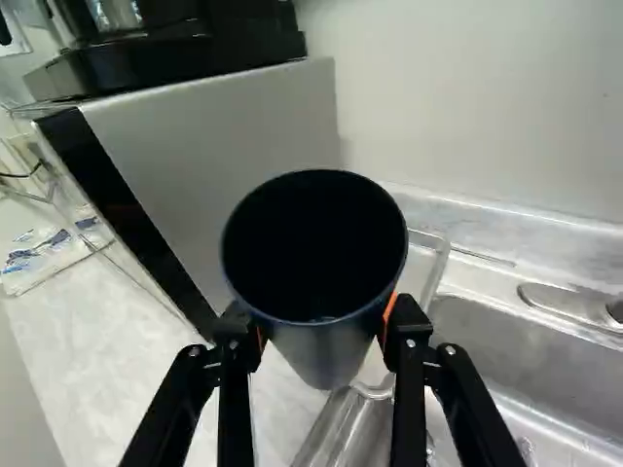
Assess if the surface at 113,281 is at a larger distance from the camera than the surface at 370,428. (Y/N)
Y.
Which object, the surface at 462,74 or the surface at 530,16, has more distance to the camera?
The surface at 462,74.
What depth would a depth sensor at the camera report for the surface at 173,374, in mm?
109 mm.
Which of the surface at 409,423 and the surface at 319,119 is the camera farther from?
The surface at 319,119.
